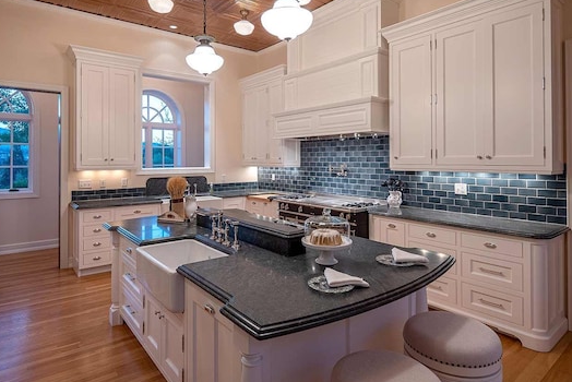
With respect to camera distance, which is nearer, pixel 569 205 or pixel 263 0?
pixel 569 205

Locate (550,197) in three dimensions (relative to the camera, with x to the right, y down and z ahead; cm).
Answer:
(218, 5, 301)

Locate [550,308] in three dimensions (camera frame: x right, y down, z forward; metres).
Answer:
(1.97, 0.87, 2.75)

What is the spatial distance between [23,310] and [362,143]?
13.2 feet

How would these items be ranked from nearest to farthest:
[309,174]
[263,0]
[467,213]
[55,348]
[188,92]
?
[55,348]
[467,213]
[263,0]
[309,174]
[188,92]

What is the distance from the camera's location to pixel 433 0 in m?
3.77

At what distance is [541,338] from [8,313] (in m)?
4.47

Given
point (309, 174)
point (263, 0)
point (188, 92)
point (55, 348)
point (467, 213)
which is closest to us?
point (55, 348)

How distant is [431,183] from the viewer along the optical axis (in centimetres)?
383

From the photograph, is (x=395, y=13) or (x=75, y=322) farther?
(x=395, y=13)

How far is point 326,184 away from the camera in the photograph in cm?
509

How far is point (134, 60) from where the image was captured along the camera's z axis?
4.82m

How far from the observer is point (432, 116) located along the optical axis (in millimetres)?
3438

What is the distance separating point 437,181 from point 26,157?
20.1ft

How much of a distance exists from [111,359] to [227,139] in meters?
4.16

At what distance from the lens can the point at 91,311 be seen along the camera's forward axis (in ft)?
11.1

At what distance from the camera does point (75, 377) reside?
7.75ft

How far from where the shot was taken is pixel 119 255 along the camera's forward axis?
9.84ft

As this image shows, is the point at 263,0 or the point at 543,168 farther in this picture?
the point at 263,0

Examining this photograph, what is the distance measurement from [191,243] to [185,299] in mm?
768

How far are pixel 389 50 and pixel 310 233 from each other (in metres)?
2.67

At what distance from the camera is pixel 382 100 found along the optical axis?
12.5 feet

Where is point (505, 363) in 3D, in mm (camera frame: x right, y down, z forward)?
(1510, 1187, 2534)
